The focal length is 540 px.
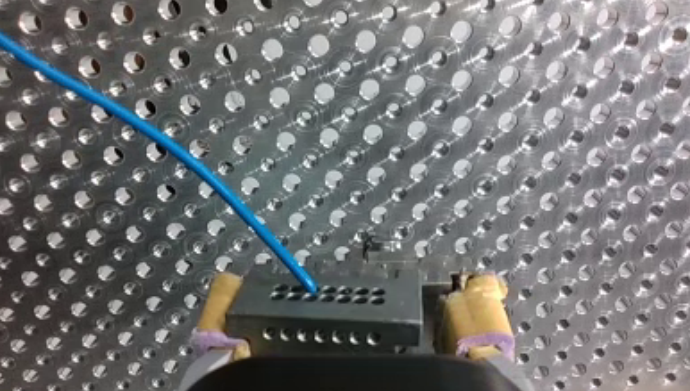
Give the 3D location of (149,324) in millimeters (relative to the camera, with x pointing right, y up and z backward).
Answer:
(-103, -68, -283)

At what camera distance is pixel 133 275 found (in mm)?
273

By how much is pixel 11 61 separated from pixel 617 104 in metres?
0.26

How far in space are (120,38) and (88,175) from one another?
0.07 m

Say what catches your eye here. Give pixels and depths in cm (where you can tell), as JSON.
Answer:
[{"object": "black connector", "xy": [326, 311], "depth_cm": 14.9}, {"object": "cable", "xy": [190, 165]}]

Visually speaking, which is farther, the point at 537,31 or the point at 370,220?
the point at 370,220

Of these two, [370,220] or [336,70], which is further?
[370,220]

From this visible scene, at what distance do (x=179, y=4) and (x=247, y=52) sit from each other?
0.108 ft

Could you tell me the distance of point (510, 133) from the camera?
244 millimetres

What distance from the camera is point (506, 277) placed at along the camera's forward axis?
0.27m

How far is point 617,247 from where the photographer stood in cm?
26.3

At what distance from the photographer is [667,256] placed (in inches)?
10.40

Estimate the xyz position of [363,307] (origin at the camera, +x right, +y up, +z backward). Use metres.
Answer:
(0.005, -0.032, -0.149)

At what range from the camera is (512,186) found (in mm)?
253

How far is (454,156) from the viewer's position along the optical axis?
0.814 ft

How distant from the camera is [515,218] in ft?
0.85

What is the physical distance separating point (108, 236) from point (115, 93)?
0.07m
